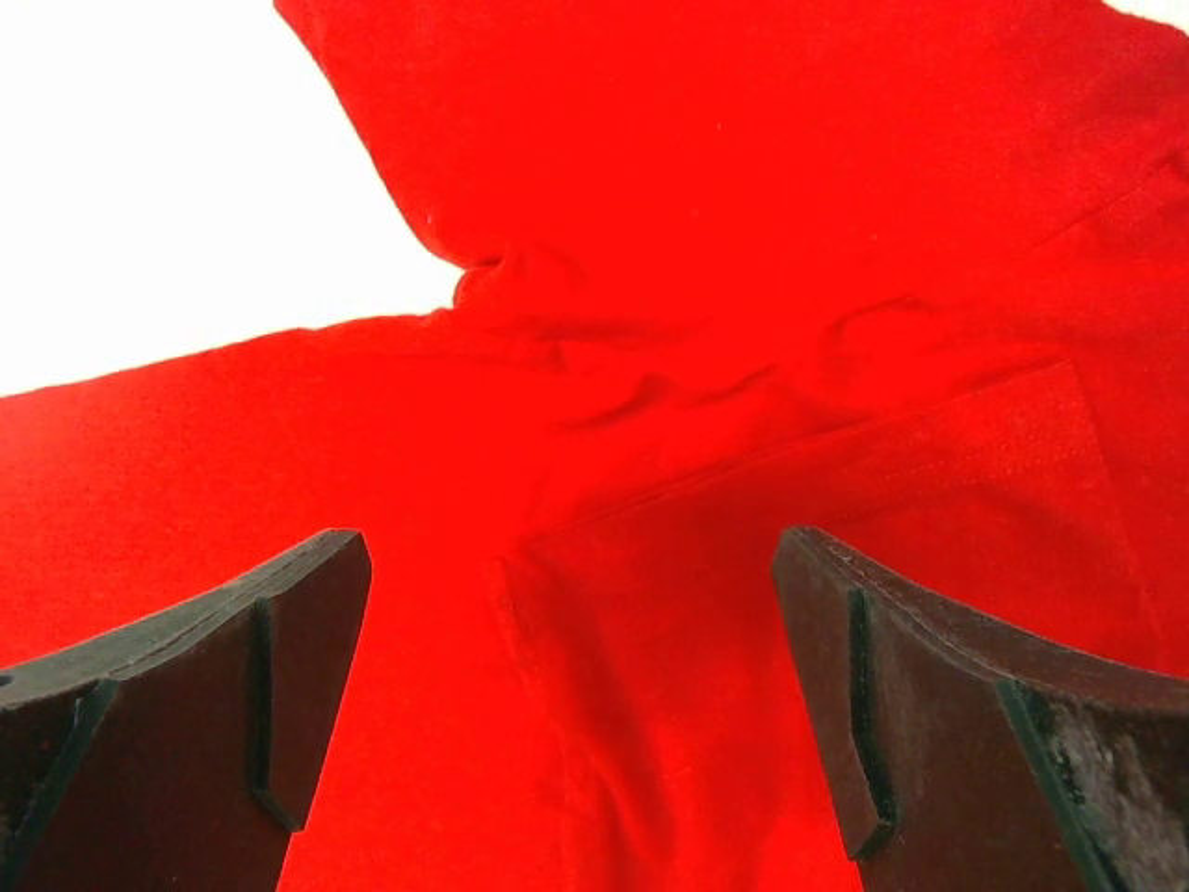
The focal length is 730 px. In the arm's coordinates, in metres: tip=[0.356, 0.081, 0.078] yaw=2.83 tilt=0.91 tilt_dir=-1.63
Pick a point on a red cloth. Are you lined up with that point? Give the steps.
Red cloth: pixel (836, 268)
Where the gripper would land if lowered vertically: (642, 518)
Gap right in the picture ≈ 0.053 m
Gap up in the picture ≈ 0.067 m
Picture right, in the arm's axes = (cos(yaw), sin(yaw)) = (cos(2.83), sin(2.83)) = (-0.952, 0.307)
Picture up, in the arm's axes = (-sin(yaw), cos(yaw)) = (-0.307, -0.952)
Move = gap right × picture right + gap up × picture up = 0.053 × (-0.952, 0.307) + 0.067 × (-0.307, -0.952) = (-0.071, -0.048) m
New position = tip + move = (0.356, 0.081) + (-0.071, -0.048) = (0.285, 0.033) m
Length of the move = √((-0.071)² + (-0.048)²) = 0.086 m
Lined up (within 0.02 m)? 0.086 ≥ 0.02, so no
